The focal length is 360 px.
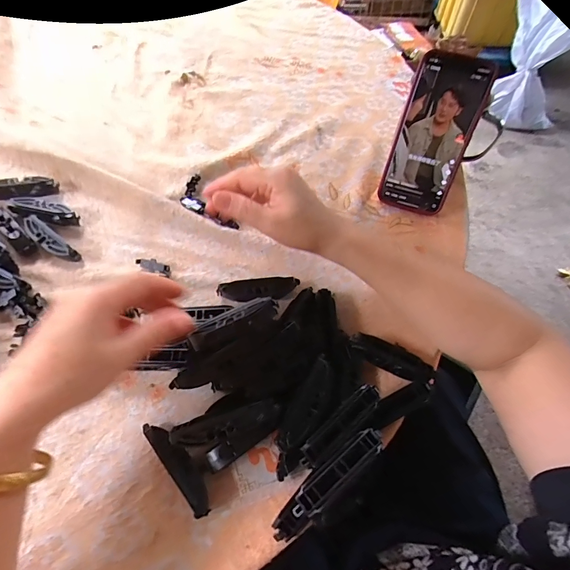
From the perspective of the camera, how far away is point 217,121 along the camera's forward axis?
0.483m

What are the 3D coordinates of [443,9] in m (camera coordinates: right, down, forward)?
(0.542, -0.943, 1.223)

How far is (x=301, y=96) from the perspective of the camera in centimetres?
51.1

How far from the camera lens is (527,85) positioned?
3.111 ft

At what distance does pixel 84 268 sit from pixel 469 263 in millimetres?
1321

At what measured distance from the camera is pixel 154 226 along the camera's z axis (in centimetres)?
39.8

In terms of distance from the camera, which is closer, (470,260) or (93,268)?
(93,268)

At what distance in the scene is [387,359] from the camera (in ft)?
1.049

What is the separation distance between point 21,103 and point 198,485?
52.9 cm

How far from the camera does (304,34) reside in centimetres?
58.3

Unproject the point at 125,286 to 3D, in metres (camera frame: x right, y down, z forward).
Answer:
(-0.107, 0.001, 0.239)

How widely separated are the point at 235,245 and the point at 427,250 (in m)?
0.207

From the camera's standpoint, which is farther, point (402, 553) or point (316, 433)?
point (402, 553)

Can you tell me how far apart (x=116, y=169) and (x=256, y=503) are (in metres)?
0.394

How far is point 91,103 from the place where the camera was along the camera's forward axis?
49.2 cm

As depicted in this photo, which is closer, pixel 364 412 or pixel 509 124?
pixel 364 412

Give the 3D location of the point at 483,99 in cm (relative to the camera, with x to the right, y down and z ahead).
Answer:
(19.2, -17.9, 34.6)

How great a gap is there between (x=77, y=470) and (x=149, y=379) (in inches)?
3.29

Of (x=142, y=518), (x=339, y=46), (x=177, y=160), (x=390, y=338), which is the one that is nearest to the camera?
(x=142, y=518)

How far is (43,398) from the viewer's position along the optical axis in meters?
0.193

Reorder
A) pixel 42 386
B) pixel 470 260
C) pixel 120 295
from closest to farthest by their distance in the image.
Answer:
pixel 42 386
pixel 120 295
pixel 470 260

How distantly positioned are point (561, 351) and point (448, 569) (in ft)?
0.666

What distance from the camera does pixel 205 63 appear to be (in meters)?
0.541
